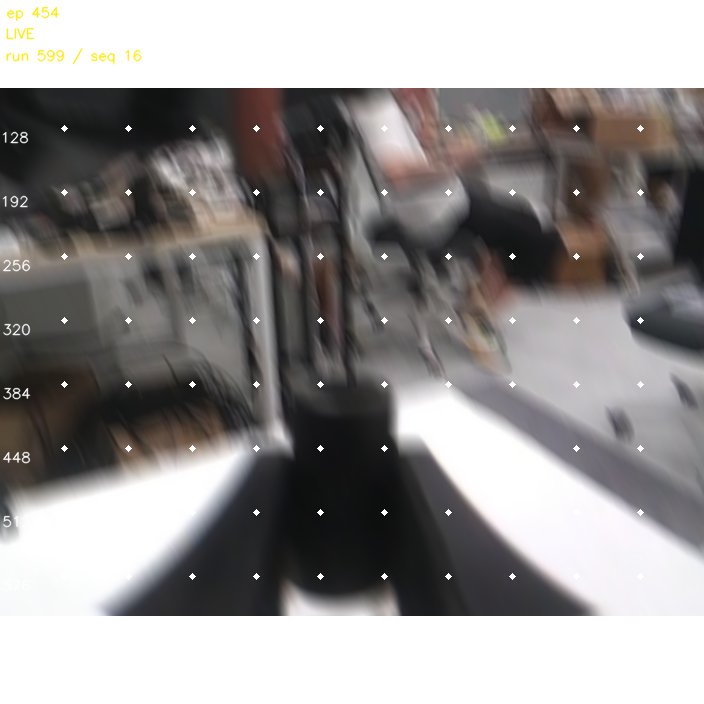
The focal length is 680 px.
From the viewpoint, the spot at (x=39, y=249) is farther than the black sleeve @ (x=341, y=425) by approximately 1.55 meters.
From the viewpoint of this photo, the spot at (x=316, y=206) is 2.29 meters away.
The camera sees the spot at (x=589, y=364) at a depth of 2.75 meters.
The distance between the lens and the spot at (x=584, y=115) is 3.59 meters.
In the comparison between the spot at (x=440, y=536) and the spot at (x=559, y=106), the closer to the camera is the spot at (x=440, y=536).
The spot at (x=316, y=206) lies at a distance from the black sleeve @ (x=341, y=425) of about 2.25 meters.
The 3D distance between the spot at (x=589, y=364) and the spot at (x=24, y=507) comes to 2.42 meters.
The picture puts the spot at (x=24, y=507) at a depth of 0.69 meters.
